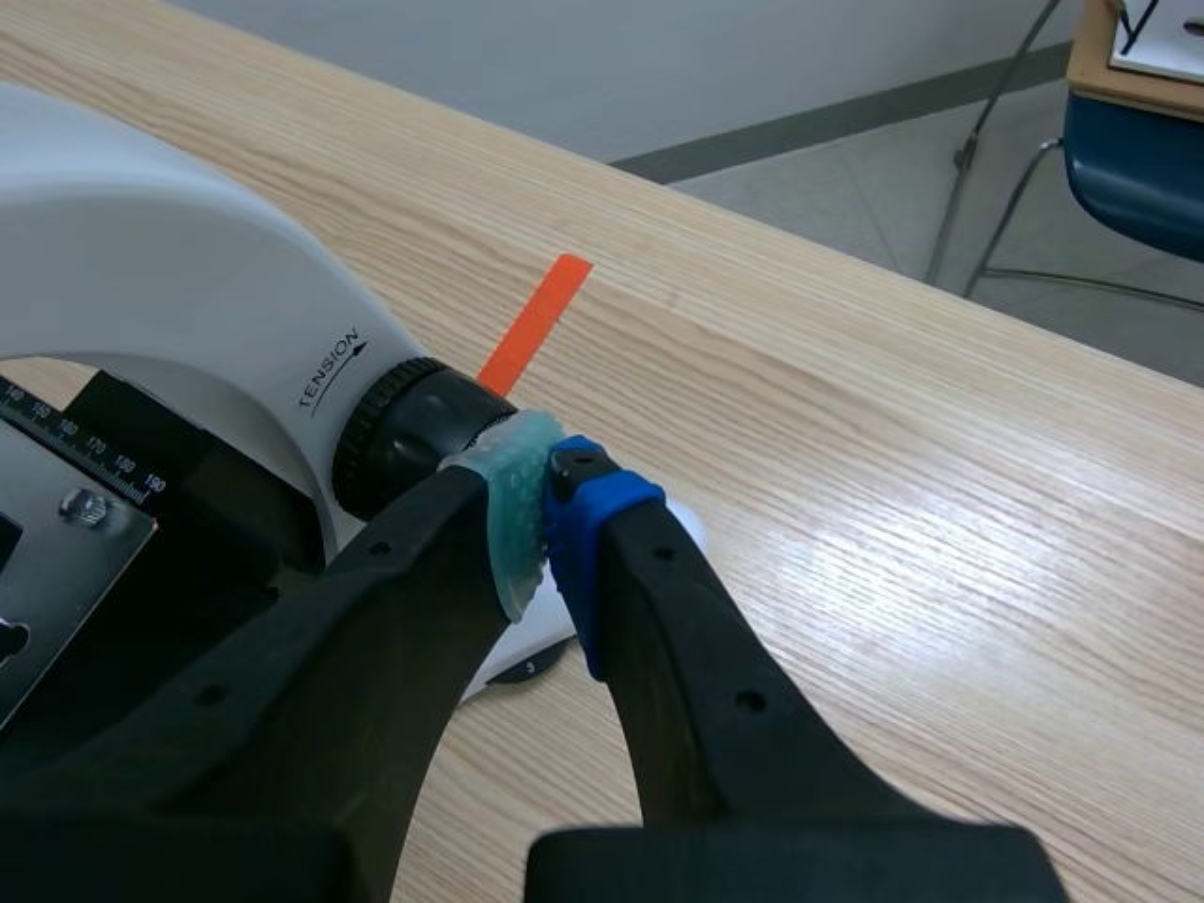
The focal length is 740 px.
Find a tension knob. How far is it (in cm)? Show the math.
Position in the image: (407, 435)
Edges: (331, 480), (468, 378)
Size in pixels = √((468 − 331)² + (480 − 378)²) = 171 px
Real size ≈ 4.9 cm
Depth = focal length × real size / size in pixels = 740 × 4.9 / 171 = 21.2 cm
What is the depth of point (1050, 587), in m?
0.327
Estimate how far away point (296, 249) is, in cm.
17.0
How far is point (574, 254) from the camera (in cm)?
41.5
